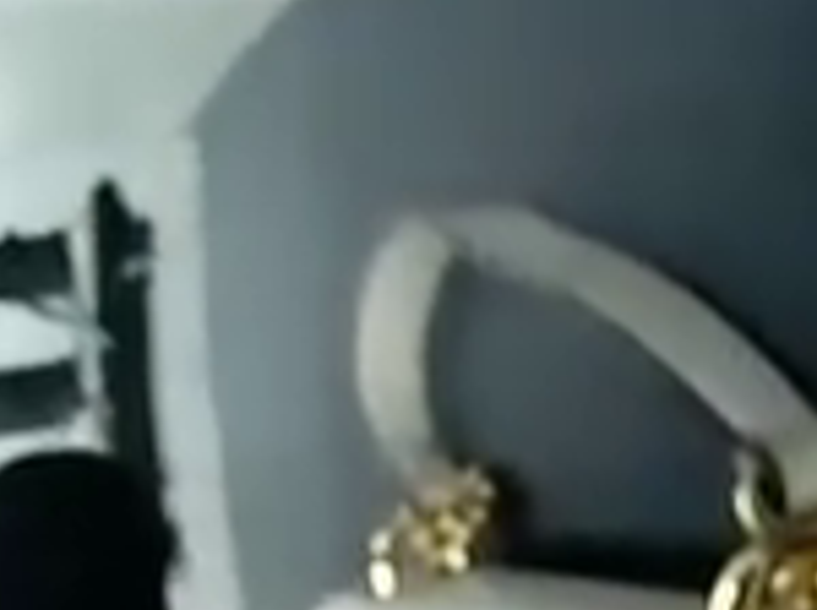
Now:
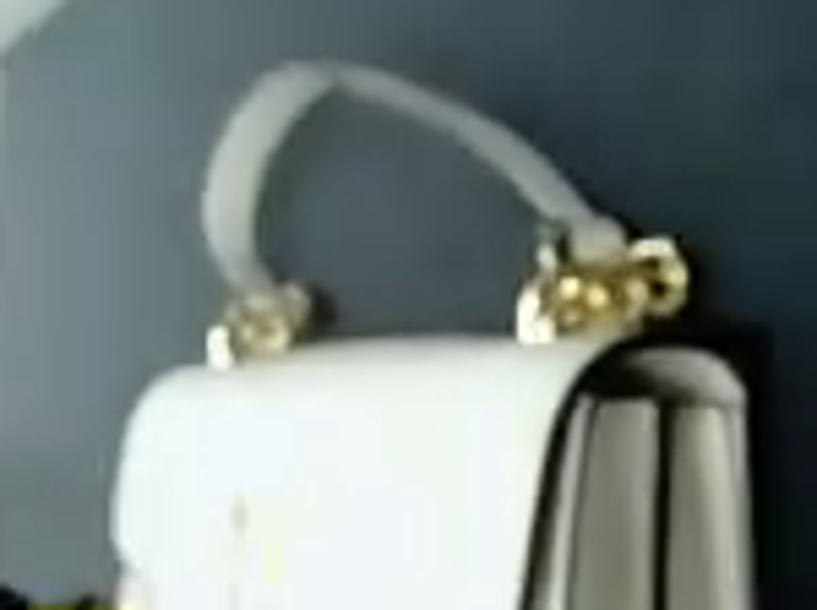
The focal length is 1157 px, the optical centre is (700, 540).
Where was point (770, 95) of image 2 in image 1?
out of view
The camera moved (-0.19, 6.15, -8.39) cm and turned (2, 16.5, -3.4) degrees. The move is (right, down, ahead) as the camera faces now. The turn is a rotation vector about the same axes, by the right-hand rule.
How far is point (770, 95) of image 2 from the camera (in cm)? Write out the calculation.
Same point in image 1: out of view, so can't triangulate
Depth: about 21.3 cm
